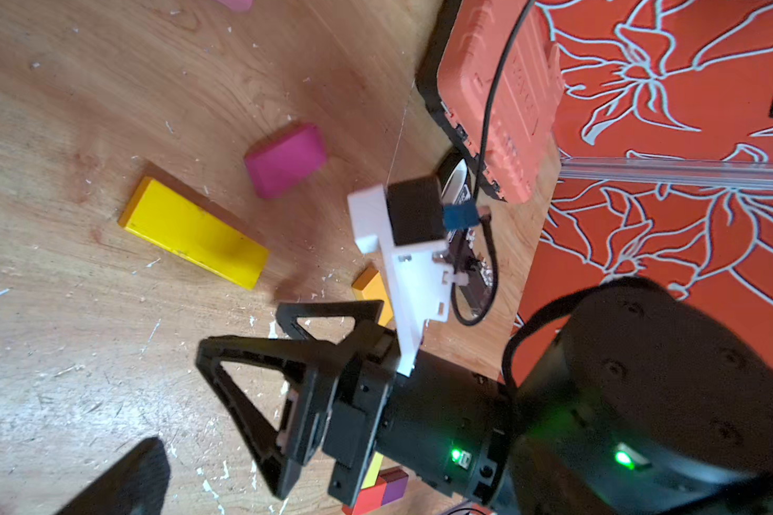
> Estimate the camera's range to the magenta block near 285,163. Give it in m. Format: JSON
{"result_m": 0.249}
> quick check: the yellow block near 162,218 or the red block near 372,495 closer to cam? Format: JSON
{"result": "yellow block"}
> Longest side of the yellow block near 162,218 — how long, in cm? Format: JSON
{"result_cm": 9.1}
